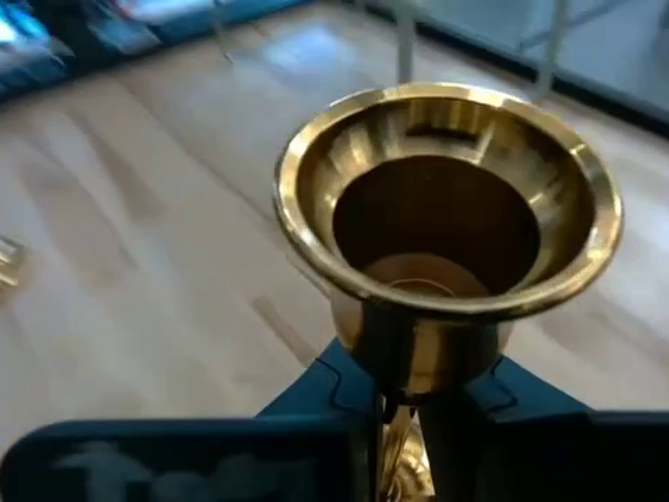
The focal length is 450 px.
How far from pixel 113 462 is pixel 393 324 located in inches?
1.22

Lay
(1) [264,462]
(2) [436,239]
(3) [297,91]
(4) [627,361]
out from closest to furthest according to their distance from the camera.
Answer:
1. (1) [264,462]
2. (2) [436,239]
3. (4) [627,361]
4. (3) [297,91]

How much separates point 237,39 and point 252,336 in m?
0.471

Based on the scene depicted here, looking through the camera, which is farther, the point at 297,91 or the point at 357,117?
the point at 297,91

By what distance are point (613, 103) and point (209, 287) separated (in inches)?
17.18

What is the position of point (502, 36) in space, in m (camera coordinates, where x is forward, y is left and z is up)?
(0.546, -0.208, 0.265)

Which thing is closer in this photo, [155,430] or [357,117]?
[155,430]

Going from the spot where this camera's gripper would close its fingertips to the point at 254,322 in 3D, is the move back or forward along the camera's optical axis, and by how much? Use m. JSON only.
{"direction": "forward", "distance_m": 0.208}

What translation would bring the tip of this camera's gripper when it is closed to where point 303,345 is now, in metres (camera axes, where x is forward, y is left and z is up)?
(0.194, 0.037, -0.044)

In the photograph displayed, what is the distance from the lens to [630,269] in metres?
0.321

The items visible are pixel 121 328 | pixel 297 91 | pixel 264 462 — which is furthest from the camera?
pixel 297 91

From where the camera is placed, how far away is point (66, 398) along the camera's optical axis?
29.0cm

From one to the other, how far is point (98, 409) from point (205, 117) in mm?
320

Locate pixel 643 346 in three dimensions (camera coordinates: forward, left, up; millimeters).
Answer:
(281, -200, -62)

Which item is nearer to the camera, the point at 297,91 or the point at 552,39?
the point at 552,39

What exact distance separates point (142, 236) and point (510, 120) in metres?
0.360

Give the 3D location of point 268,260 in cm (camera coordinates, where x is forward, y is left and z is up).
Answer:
(35.3, 5.0, -0.7)

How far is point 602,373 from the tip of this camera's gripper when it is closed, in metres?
0.229

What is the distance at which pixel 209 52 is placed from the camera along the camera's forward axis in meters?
0.603

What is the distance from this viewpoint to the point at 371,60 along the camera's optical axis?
1.837 ft

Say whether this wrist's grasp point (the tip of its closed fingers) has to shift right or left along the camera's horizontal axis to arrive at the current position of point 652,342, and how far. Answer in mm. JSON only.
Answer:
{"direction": "right", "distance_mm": 191}

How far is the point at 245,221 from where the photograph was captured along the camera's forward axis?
385mm

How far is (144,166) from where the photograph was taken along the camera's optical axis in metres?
0.443

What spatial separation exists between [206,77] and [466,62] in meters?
0.316

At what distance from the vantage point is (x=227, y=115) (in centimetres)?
49.5

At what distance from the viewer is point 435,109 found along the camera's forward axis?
74mm

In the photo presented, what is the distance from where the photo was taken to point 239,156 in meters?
0.444
